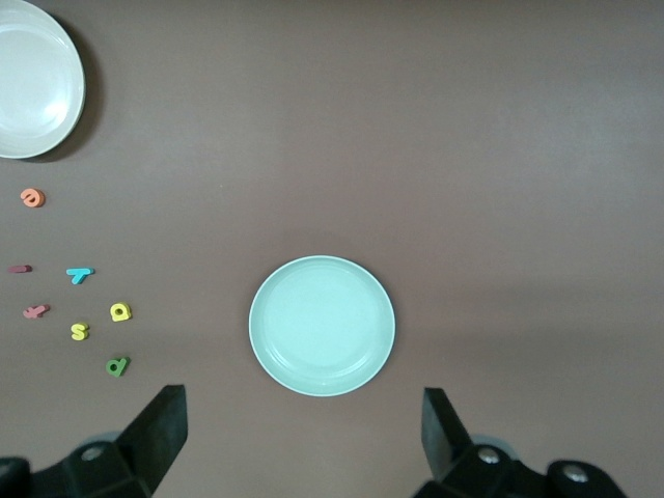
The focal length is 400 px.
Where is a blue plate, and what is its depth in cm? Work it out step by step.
Position in the image: (322, 316)
Edges: (249, 325), (394, 325)
Apparent size = 394 - 249 = 145 px
Actual size: about 19.8 cm
Distance from the camera = focal length * actual size / apparent size = 400 * 19.8 / 145 = 54.6 cm
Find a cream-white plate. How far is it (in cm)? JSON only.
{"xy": [43, 78], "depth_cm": 53.4}
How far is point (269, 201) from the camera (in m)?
0.550
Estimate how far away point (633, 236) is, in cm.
53.6
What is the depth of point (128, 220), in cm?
56.2
